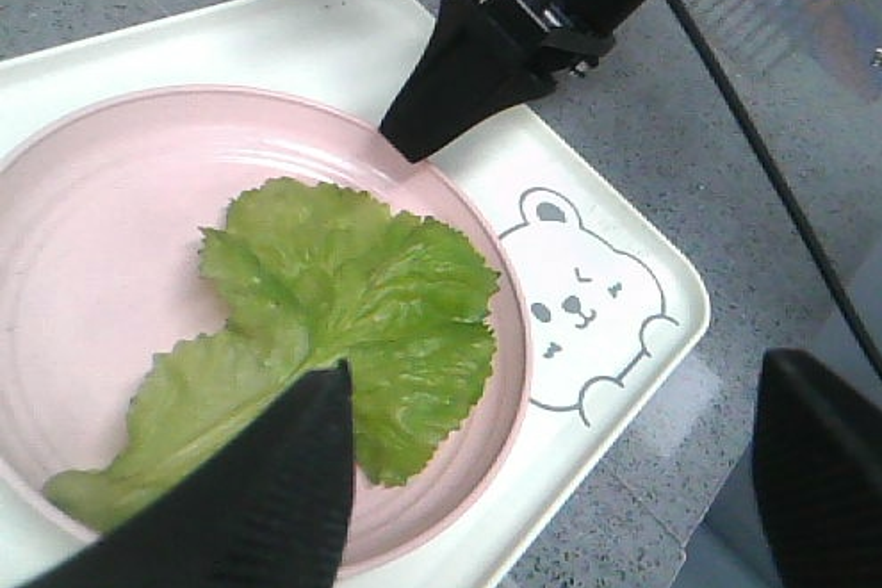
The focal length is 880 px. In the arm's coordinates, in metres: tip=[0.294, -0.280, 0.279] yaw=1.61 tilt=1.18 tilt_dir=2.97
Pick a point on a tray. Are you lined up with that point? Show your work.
Tray: at (619, 305)
Where the gripper would land if lowered vertically: below the picture
Gap right in the picture ~ 0.141 m
Gap up in the picture ~ 0.187 m
Picture right, in the arm's axes = (cos(yaw), sin(yaw)) = (cos(1.61), sin(1.61)) = (-0.039, 0.999)
Picture up, in the arm's axes = (-sin(yaw), cos(yaw)) = (-0.999, -0.039)
Move = gap right * picture right + gap up * picture up = 0.141 * (-0.039, 0.999) + 0.187 * (-0.999, -0.039) = (-0.192, 0.134) m
Target = tip + move = (0.294, -0.280) + (-0.192, 0.134) = (0.102, -0.146) m
Length of the move = sqrt((-0.192)**2 + 0.134**2) = 0.234 m
Lined up (within 0.02 m)? 0.234 >= 0.02, so no
